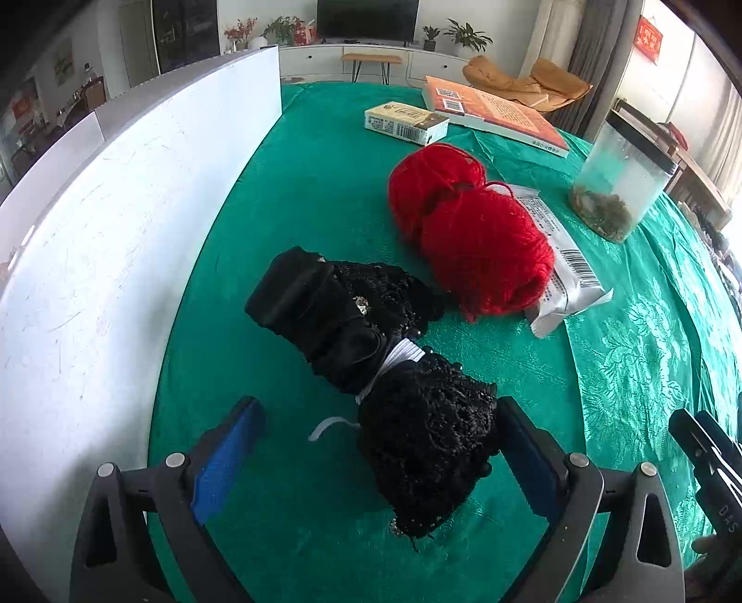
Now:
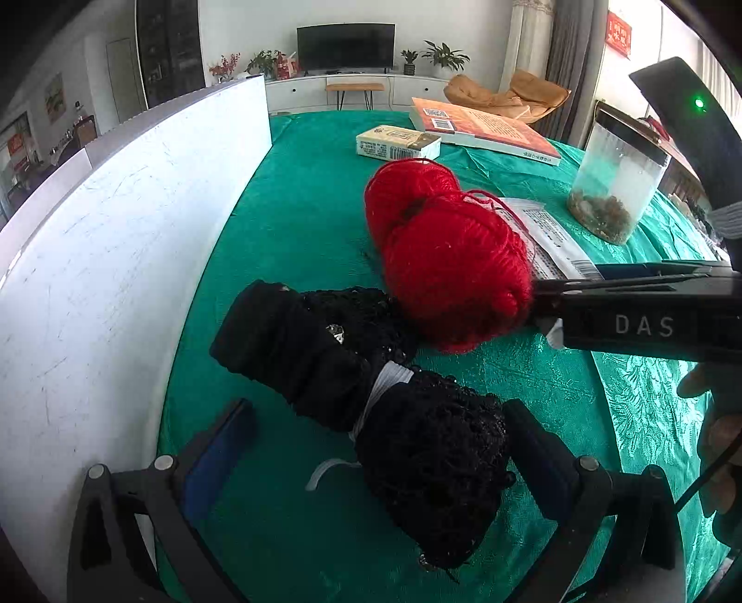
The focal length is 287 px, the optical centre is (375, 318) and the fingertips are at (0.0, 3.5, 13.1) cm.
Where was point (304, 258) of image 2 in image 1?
[304, 227]
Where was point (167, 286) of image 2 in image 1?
[174, 246]
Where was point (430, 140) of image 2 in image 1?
[437, 120]
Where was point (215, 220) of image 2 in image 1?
[223, 185]
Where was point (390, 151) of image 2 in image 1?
[397, 128]
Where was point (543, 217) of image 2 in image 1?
[536, 205]
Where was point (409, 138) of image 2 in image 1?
[417, 117]
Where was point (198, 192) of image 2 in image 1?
[207, 161]
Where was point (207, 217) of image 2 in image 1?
[214, 182]
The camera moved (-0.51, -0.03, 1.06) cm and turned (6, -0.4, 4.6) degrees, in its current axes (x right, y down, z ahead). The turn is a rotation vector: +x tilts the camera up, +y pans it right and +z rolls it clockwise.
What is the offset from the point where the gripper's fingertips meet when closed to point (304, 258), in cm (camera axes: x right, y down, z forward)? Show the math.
In image 1: (304, 227)
Lens distortion: small
Corrected for the turn = (304, 227) rotated by (-6, 0.4, -4.6) degrees = (302, 265)
Parallax in y = 265 - 258 = 7 px, too small to triangulate
Depth by eye ~ 16.2 cm
Right of the camera ~ -4.2 cm
Down from the camera ~ -3.5 cm
Offset = (right, down, depth) - fingertips = (-4.2, -3.5, 16.2) - (0.0, 3.5, 13.1) = (-4.2, -7.0, 3.1) cm
If I closed now, would that point be between the fingertips? no
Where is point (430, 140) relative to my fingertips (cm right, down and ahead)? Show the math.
In image 1: (437, 120)
Lens distortion: too large to triangulate
Depth by eye ~ 24.0 cm
Right of the camera ~ 5.4 cm
Down from the camera ~ -17.6 cm
Offset = (right, down, depth) - fingertips = (5.4, -17.6, 24.0) - (0.0, 3.5, 13.1) = (5.4, -21.1, 10.9) cm
If I closed now, would that point be between the fingertips? no
